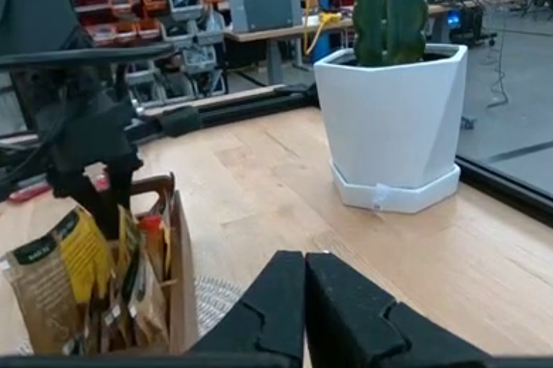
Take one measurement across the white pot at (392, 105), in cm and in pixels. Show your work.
Physical span ~ 12.2 cm
Opposite edges: (326, 128), (458, 128)
Apparent span = 458 - 326 = 132 px
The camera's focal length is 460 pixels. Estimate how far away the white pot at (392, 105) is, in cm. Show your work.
Distance from the camera = focal length * physical span / apparent span = 460 * 12.2 / 132 = 42.5 cm
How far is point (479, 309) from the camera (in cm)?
31.9
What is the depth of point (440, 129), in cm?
41.3
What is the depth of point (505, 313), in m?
0.314
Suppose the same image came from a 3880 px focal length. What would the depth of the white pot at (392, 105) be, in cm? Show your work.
Distance from the camera = focal length * physical span / apparent span = 3880 * 12.2 / 132 = 358.6 cm
